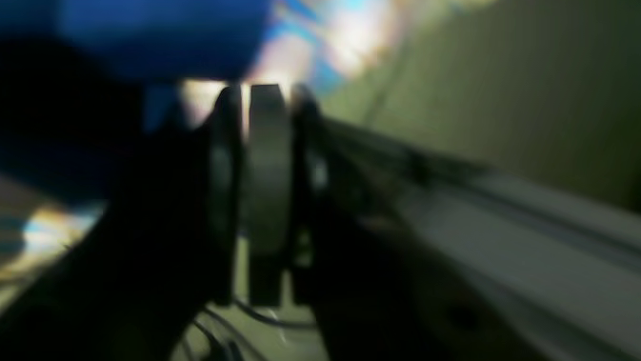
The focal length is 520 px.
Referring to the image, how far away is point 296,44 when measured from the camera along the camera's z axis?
171mm

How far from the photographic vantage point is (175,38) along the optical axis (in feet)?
0.49

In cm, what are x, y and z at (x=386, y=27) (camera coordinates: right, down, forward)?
(2.3, -5.6, 18.8)

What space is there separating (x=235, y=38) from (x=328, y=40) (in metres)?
0.03

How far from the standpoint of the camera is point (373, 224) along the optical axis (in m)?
0.08

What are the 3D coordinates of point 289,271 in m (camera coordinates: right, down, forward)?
(-0.006, 0.017, 0.100)

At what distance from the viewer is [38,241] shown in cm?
14.3

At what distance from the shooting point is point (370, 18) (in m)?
0.18

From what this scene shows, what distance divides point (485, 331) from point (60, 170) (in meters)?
0.12

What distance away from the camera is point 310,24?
17.2 centimetres

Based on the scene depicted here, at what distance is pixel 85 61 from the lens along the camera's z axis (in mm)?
137

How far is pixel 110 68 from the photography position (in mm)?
141

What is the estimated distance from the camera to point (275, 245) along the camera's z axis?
0.10 meters

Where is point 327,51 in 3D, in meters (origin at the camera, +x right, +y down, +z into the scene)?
(0.002, -0.045, 0.178)
